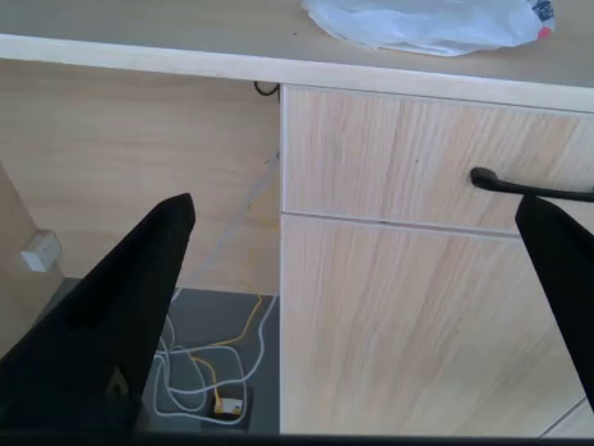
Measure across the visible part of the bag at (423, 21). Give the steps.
Physical size ≈ 18.4 cm
Opposite edges: (314, 21), (553, 21)
Size in pixels = 553 − 314 = 239 px
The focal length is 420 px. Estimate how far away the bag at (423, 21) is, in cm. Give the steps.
Distance = focal length × physical size ÷ size in pixels = 420 × 18.4 ÷ 239 = 32.3 cm
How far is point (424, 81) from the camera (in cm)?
30.4
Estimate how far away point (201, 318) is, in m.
1.202
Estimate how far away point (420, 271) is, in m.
0.443
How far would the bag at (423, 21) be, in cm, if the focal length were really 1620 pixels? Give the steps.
Distance = focal length × physical size ÷ size in pixels = 1620 × 18.4 ÷ 239 = 124.7 cm
